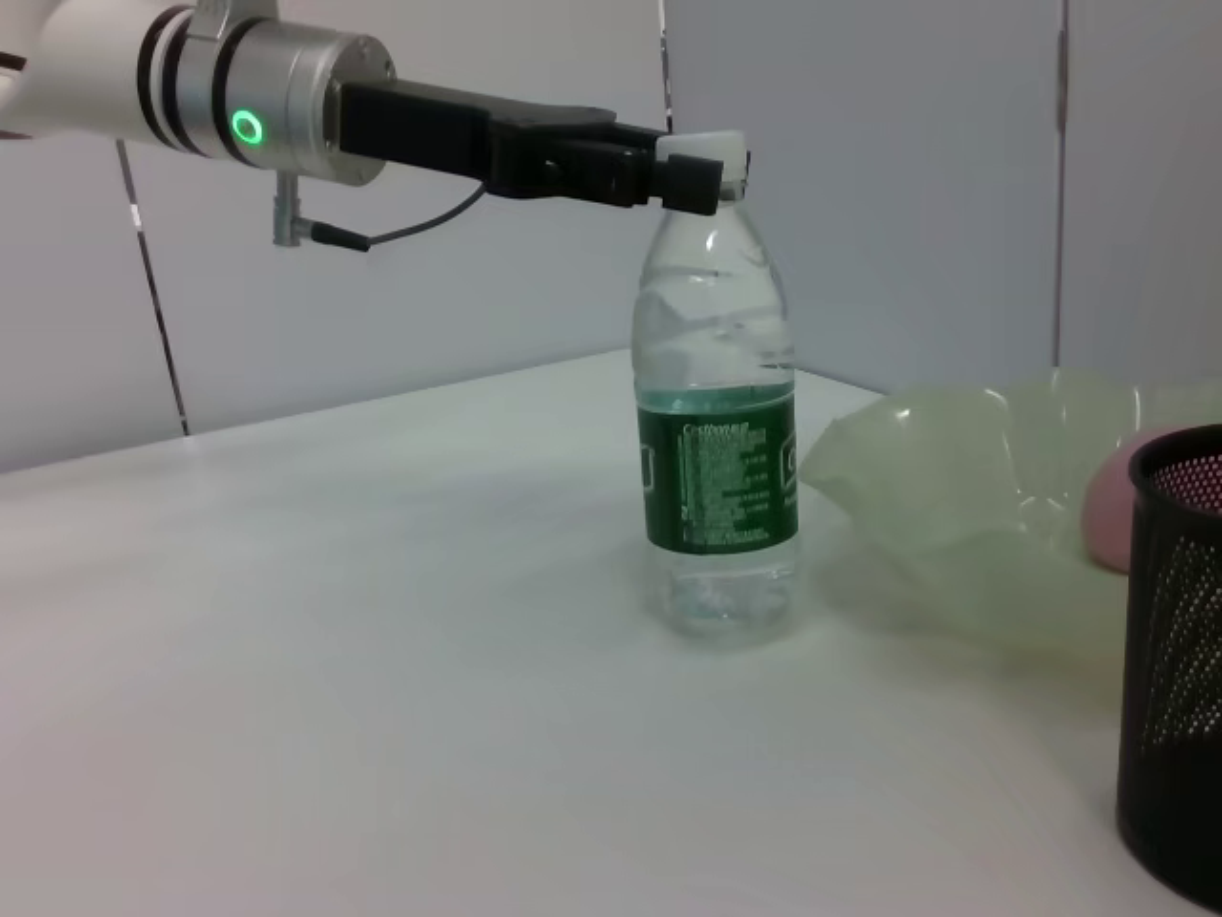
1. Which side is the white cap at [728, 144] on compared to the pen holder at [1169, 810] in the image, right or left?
Left
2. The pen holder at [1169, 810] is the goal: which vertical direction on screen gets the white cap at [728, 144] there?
Down
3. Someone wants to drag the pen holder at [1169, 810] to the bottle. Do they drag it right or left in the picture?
Left
